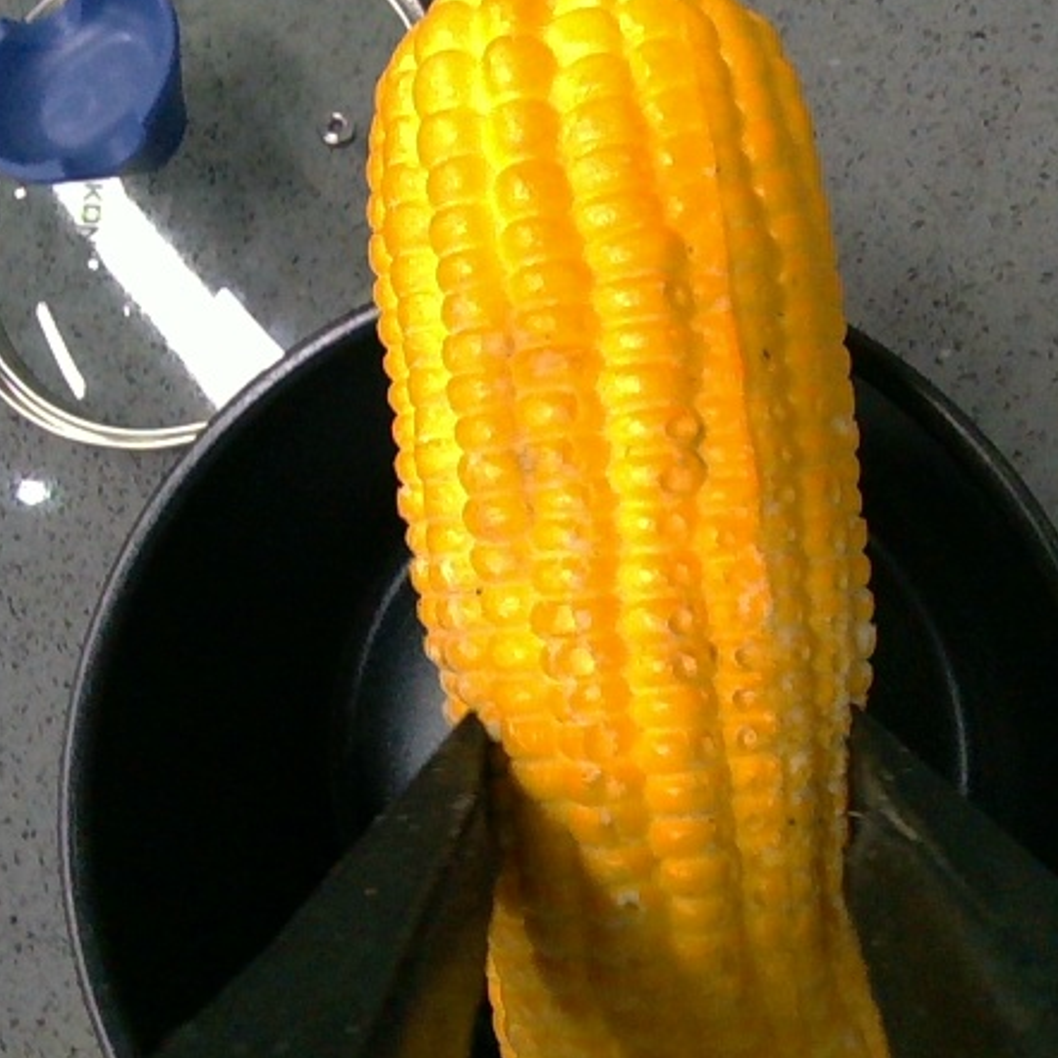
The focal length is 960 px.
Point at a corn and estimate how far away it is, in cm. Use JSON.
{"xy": [602, 250], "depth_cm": 8.8}
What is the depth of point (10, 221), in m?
0.294
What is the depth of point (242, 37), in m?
0.282
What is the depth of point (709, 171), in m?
0.088
